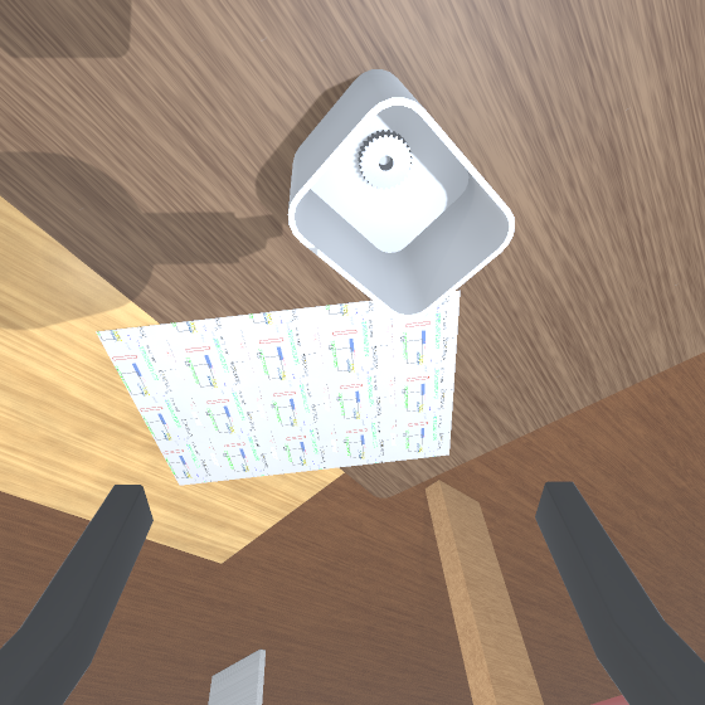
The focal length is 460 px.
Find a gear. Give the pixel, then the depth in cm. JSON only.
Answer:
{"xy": [379, 150], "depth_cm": 28.9}

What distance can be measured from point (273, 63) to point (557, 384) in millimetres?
364

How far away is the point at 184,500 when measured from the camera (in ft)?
1.73

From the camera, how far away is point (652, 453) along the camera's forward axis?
5.580 feet

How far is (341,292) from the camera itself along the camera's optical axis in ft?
1.21

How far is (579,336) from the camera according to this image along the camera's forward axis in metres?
0.41

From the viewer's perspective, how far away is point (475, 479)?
1721 mm

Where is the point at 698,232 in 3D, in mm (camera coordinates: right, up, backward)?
(266, 93, -358)

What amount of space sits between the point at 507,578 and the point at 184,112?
2481 mm

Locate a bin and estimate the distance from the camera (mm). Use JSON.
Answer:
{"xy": [403, 222], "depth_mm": 333}

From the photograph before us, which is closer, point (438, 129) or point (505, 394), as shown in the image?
point (438, 129)

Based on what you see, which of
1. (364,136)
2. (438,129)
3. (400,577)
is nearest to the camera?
(438,129)

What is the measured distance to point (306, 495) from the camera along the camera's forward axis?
537mm

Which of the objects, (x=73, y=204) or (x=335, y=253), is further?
(x=73, y=204)

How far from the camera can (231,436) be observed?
1.523 feet

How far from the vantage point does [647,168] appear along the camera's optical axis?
0.32 m

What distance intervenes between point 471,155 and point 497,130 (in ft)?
0.07

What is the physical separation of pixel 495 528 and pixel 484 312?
5.928 ft

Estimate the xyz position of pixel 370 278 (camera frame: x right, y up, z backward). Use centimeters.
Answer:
(1.1, 4.5, -28.6)
